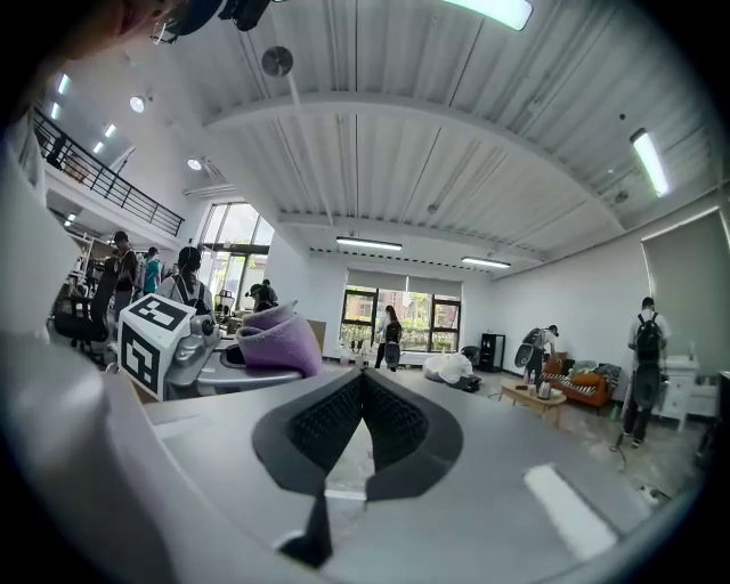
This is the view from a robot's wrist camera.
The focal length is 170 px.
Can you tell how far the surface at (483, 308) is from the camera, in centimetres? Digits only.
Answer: 461.8
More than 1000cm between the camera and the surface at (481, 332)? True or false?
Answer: False
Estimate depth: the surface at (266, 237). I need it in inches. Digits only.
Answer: 203.0
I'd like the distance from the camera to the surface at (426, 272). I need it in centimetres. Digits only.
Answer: 478.7
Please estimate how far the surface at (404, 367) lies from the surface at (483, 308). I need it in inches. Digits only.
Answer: 116.2
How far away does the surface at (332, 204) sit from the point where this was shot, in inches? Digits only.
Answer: 102.0
